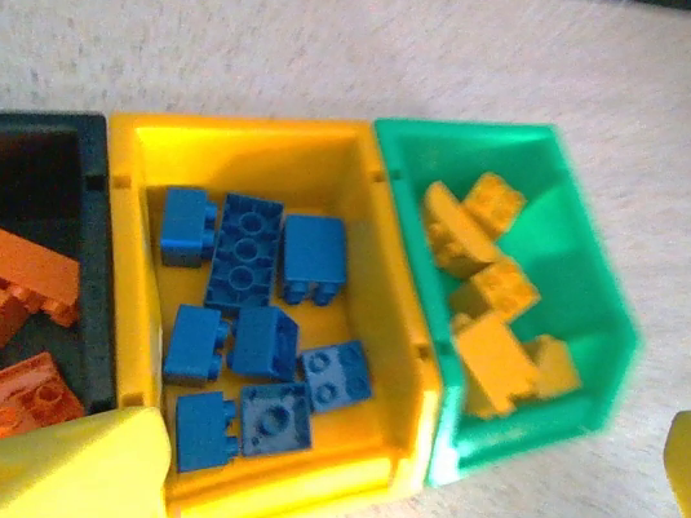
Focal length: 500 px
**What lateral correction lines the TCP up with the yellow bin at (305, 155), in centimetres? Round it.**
left by 6

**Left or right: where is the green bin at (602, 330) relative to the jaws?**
right

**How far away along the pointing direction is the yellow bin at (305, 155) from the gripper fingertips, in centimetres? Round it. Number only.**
18

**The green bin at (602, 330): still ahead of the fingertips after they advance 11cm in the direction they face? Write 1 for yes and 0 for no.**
1

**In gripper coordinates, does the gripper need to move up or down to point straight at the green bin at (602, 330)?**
down

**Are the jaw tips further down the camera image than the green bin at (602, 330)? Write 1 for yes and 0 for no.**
1

